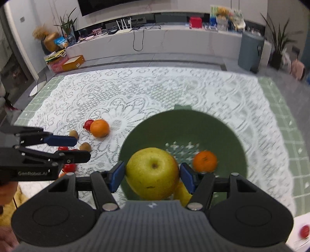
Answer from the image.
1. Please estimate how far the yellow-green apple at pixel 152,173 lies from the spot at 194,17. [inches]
70 in.
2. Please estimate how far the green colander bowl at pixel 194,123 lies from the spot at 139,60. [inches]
59 in.
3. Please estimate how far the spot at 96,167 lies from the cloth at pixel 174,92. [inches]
12 in.
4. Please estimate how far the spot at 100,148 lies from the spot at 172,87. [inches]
11 in.
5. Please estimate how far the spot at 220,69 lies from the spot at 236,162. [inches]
53 in.
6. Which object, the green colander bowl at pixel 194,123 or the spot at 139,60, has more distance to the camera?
The spot at 139,60.
